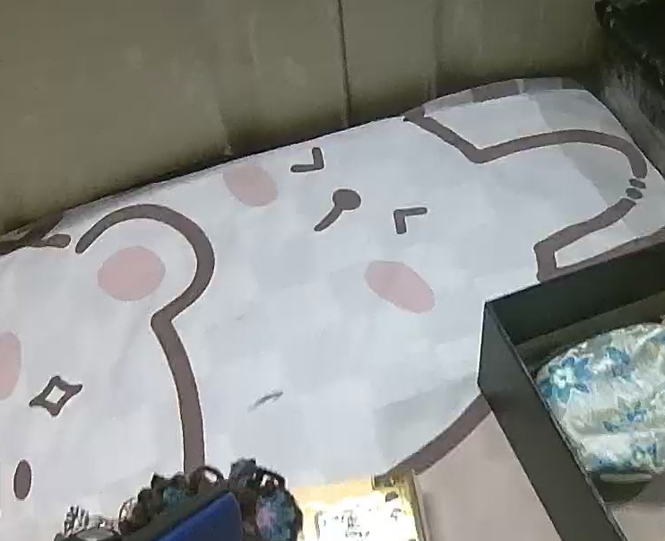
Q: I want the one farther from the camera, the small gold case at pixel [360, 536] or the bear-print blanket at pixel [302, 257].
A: bear-print blanket
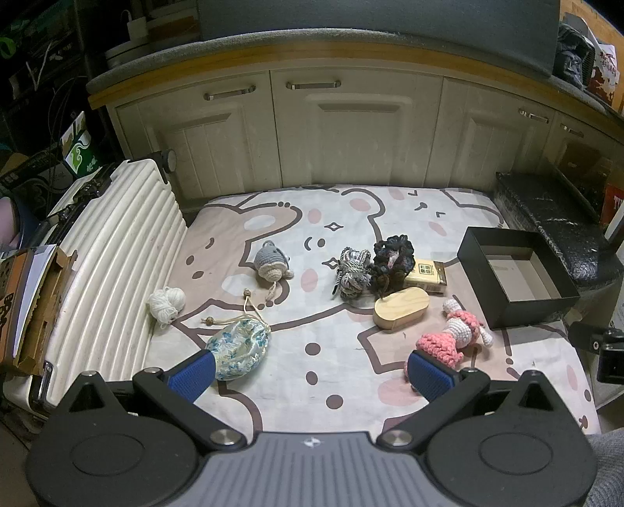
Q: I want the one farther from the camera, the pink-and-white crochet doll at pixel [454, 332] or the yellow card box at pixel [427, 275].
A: yellow card box
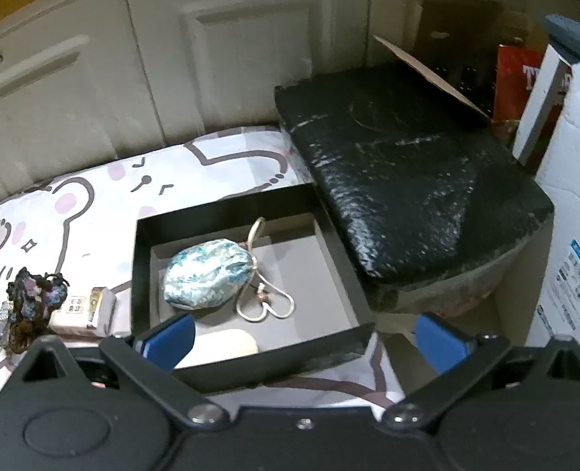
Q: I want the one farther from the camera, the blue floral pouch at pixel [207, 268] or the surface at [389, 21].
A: surface at [389, 21]
